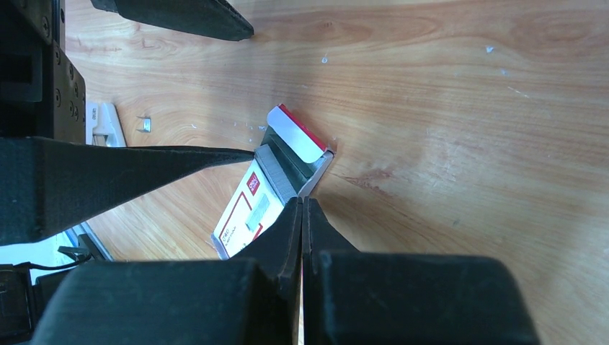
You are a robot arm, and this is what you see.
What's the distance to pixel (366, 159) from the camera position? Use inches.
5.3 in
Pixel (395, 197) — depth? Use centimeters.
12.6 cm
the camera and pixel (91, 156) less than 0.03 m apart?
no
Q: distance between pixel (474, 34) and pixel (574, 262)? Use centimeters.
7.7 cm
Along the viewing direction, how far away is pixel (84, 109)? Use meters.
0.143 m
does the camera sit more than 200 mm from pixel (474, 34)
no
